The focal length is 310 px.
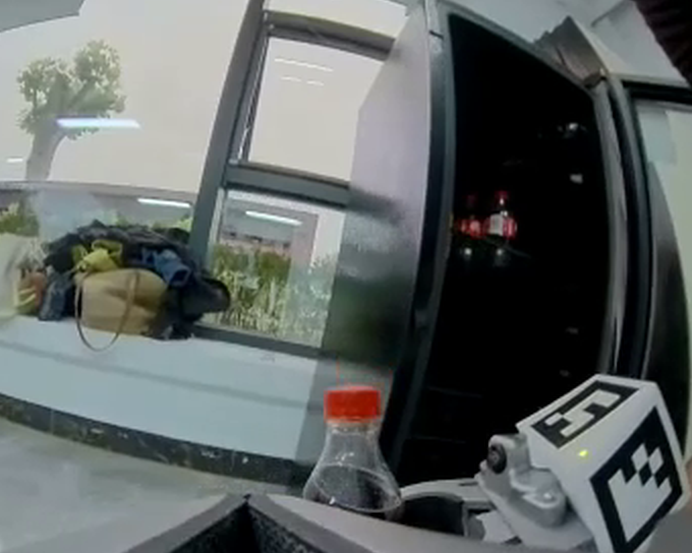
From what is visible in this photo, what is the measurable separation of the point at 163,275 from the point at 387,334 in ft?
2.332

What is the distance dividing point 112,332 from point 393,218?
80.6 centimetres

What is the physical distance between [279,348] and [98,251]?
0.726 metres

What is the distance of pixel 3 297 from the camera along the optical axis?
22.10 inches

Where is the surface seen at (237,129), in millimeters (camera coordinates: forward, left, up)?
(1166, 396, 610)

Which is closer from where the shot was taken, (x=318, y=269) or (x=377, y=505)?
(x=377, y=505)

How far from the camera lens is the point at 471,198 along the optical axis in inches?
24.90

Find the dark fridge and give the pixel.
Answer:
[517, 285]

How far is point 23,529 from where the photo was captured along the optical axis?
23.3cm

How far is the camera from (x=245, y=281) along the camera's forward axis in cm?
116.1

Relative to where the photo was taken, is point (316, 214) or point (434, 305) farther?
point (316, 214)

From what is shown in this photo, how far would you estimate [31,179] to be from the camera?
919mm

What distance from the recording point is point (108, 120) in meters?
1.062

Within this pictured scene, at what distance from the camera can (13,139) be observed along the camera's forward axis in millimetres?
897

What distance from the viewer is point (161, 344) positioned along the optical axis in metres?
0.748

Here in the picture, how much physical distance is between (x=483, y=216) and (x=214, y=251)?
36.17 inches

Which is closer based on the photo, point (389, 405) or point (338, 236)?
point (389, 405)

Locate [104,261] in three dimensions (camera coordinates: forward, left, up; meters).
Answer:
(0.727, 0.692, 0.082)
